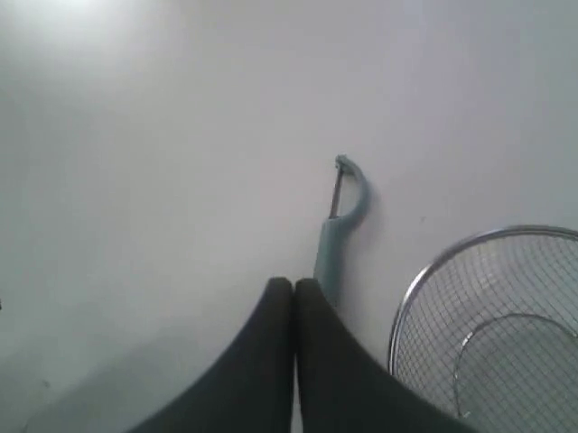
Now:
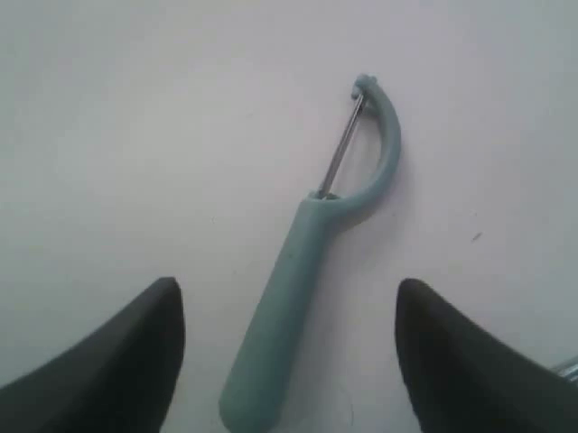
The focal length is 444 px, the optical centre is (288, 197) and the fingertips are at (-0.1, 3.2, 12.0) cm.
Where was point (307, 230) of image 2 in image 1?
[328, 234]
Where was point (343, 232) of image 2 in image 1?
[351, 232]
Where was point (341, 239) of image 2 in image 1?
[351, 235]
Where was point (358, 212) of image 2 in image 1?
[354, 221]
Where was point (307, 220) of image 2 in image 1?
[326, 230]
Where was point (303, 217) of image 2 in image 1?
[324, 229]
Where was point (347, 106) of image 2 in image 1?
[333, 172]
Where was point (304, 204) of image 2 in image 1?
[324, 223]
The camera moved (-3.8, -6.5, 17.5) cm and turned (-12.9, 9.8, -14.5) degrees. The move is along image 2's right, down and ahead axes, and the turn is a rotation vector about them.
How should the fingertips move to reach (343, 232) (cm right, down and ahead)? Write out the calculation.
Same point in image 1: (351, 232)
Lens distortion: small
Corrected for the turn = (351, 232) rotated by (12.9, -9.8, 14.5) degrees = (277, 138)
Disparity in y = 138 - 232 = -94 px
Pixels from centre = 138 - 197 = -59 px
Depth = (focal length · move down - pixels from centre · move ahead) / disparity = (444 · (-6.5) - (-59) · 17.5) / (-94) = (-2886 - (-1032.5)) / (-94) = -1853.5 / (-94) = 19.7 cm
Right of the camera = (x - centre x) · depth / focal length = (343 - 288) · 19.7 / 444 = 2.4 cm
Down from the camera = (y - centre y) · depth / focal length = (232 - 197) · 19.7 / 444 = 1.6 cm
From the fingertips = (right, down, depth) - fingertips = (2.4, 1.6, 19.7) - (-0.1, 3.2, 12.0) = (2.5, -1.6, 7.7) cm
Between the fingers? no
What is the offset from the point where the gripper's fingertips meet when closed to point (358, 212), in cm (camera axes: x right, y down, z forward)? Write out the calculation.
Same point in image 1: (354, 221)
Lens distortion: small
Corrected for the turn = (354, 221) rotated by (12.9, -9.8, 14.5) degrees = (283, 128)
Disparity in y = 128 - 212 = -84 px
Pixels from centre = 128 - 197 = -69 px
Depth = (focal length · move down - pixels from centre · move ahead) / disparity = (444 · (-6.5) - (-69) · 17.5) / (-84) = (-2886 - (-1207.5)) / (-84) = -1678.5 / (-84) = 20.0 cm
Right of the camera = (x - centre x) · depth / focal length = (358 - 288) · 20.0 / 444 = 3.2 cm
Down from the camera = (y - centre y) · depth / focal length = (212 - 197) · 20.0 / 444 = 0.7 cm
From the fingertips = (right, down, depth) - fingertips = (3.2, 0.7, 20.0) - (-0.1, 3.2, 12.0) = (3.3, -2.5, 8.0) cm
Between the fingers? no
